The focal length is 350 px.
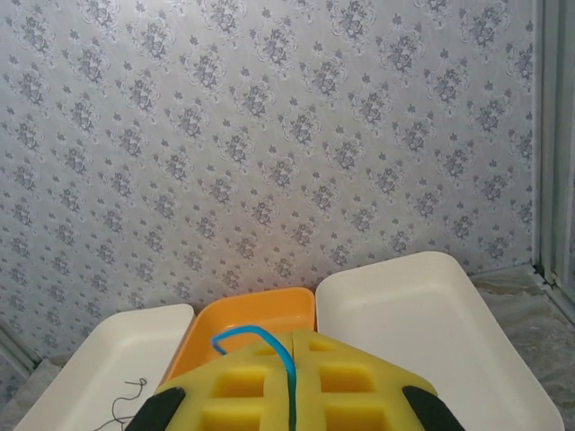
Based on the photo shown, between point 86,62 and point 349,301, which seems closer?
point 86,62

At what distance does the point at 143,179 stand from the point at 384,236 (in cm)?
45.7

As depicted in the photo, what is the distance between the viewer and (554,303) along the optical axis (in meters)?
0.58

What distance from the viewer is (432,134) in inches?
22.29

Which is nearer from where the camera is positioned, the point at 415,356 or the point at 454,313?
the point at 415,356

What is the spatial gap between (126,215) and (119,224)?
0.03m

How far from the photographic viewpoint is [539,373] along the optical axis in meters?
0.48

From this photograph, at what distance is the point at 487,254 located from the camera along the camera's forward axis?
66.8 centimetres

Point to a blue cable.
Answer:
(269, 339)

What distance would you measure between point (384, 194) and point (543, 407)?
0.36 meters

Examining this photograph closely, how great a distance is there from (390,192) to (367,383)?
1.900 ft

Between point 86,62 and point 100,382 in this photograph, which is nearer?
point 86,62

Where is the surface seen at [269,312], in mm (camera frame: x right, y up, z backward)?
(-40, -197, -714)

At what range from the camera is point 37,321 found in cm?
83.3

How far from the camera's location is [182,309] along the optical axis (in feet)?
2.43

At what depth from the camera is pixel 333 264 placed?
0.70 meters

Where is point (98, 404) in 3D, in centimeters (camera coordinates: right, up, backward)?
(-36.9, -36.6, -67.3)

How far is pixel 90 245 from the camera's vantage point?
715mm
